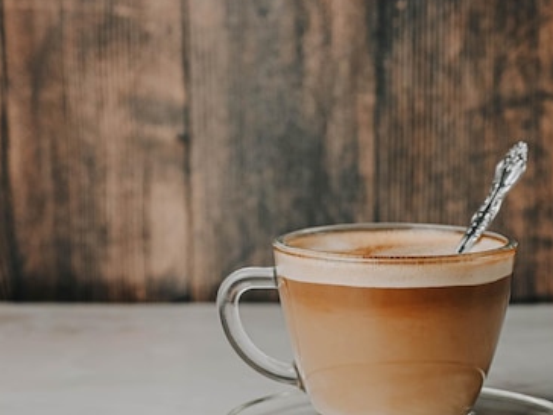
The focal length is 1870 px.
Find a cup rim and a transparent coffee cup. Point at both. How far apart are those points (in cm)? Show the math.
Cup rim: pixel (391, 259), depth ≈ 69.6 cm
Transparent coffee cup: pixel (382, 327), depth ≈ 70.0 cm
Difference across the image ≈ 2.6 cm
Depth difference = 70.0 - 69.6 = 0.4 cm
Distance = √(difference across the image² + depth difference²) = √(2.6² + 0.4²) = 2.6 cm
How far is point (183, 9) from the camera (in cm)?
100.3
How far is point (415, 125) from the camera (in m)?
1.018
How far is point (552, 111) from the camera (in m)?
1.018
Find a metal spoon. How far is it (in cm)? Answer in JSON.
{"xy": [496, 193], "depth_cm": 76.0}
